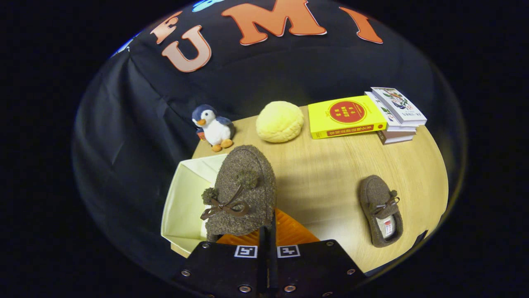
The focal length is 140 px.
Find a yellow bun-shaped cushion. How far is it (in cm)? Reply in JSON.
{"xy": [279, 121], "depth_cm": 40.5}
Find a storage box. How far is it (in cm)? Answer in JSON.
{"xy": [182, 229], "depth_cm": 28.1}
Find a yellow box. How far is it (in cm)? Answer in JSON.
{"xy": [346, 116], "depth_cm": 38.7}
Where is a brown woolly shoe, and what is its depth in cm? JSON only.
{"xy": [379, 200], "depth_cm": 20.4}
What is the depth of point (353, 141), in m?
0.385
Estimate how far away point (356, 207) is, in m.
0.268
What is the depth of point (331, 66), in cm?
40.4
